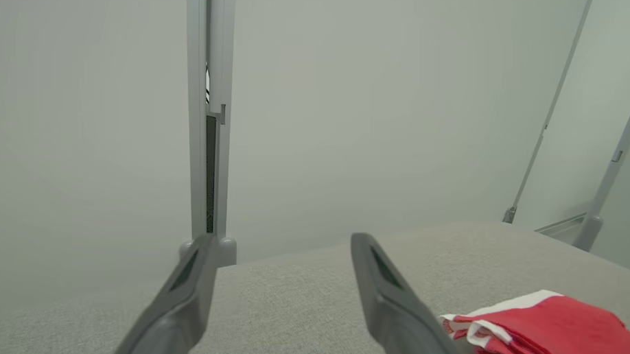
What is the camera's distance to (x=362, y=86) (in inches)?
29.11

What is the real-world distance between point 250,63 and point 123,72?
204 millimetres

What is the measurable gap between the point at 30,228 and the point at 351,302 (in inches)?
20.61

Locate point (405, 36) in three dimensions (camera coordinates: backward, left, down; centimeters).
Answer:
(-75.3, -18.8, -29.1)

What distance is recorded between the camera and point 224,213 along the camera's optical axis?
26.30 inches

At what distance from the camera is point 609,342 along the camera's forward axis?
0.237 meters

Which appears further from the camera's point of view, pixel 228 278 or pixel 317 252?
pixel 317 252

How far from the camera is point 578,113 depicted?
3.659 ft

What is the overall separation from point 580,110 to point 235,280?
123.7 centimetres

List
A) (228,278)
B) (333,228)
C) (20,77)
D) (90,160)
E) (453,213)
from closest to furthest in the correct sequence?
(228,278), (20,77), (90,160), (333,228), (453,213)

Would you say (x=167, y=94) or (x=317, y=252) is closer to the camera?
(x=317, y=252)

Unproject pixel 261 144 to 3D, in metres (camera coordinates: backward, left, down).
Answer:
(-0.662, 0.102, -0.061)

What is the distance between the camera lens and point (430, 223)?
40.02 inches

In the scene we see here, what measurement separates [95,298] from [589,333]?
41.6 cm

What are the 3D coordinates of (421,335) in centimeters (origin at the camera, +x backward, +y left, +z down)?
(-6.8, -2.2, 3.3)

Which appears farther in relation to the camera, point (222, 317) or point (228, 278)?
point (228, 278)

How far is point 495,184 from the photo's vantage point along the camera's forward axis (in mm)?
1118

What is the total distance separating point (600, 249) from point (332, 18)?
44.18 inches

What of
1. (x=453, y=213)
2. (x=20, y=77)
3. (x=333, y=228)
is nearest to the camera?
(x=20, y=77)

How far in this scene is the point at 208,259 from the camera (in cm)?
8.8

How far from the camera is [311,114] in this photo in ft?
2.285

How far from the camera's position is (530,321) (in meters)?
0.251

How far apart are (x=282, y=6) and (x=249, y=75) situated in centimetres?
12.5
